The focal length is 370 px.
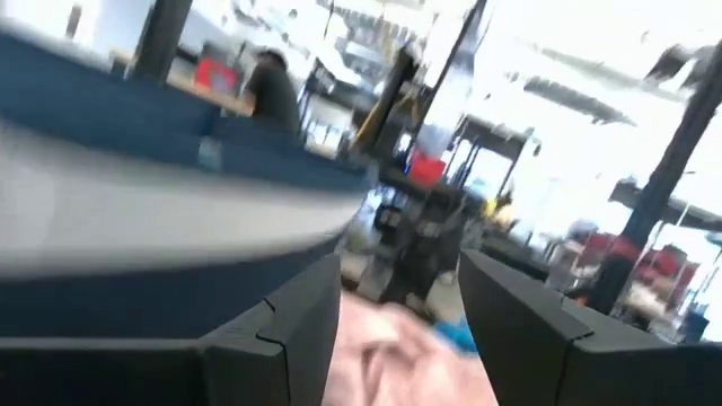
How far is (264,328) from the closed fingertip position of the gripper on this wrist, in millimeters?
55

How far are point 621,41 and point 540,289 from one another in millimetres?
4700

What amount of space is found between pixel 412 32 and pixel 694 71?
2.799 meters

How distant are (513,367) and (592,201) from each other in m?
4.417

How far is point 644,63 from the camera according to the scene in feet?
11.899

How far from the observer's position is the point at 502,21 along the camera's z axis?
3891 mm

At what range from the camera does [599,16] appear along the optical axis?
3.631 m

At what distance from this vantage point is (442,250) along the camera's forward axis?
589 millimetres

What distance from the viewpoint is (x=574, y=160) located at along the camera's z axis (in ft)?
12.601

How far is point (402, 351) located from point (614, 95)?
173.69 inches

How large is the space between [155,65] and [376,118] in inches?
42.19

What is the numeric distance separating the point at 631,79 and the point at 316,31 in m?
3.337

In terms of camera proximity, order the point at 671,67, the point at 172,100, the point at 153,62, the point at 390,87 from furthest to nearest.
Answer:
the point at 671,67
the point at 153,62
the point at 390,87
the point at 172,100

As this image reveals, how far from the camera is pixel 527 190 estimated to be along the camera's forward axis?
3907 millimetres

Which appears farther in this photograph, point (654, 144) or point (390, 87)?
point (654, 144)

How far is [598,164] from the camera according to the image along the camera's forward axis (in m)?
3.800

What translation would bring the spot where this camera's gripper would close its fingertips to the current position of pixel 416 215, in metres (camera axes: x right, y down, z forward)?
(0.079, -0.003, 0.511)

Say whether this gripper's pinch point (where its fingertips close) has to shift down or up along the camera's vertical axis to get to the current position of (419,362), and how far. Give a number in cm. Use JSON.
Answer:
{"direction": "down", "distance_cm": 17.4}

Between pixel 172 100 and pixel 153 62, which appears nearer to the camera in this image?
pixel 172 100

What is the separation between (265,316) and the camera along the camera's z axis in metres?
0.067

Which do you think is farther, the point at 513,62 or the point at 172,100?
the point at 513,62

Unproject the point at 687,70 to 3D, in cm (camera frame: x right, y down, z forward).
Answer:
(318.7, -134.1, 356.0)

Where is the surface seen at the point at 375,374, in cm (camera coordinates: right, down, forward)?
(1.3, 19.0, 41.1)

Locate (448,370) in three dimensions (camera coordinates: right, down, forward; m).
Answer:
(0.101, 0.197, 0.436)

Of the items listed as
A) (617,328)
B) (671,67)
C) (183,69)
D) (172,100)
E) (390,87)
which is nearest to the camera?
(617,328)

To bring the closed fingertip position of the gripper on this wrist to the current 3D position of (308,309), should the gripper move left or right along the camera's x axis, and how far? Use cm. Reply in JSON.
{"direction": "left", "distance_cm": 2.1}

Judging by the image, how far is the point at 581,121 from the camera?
12.577ft
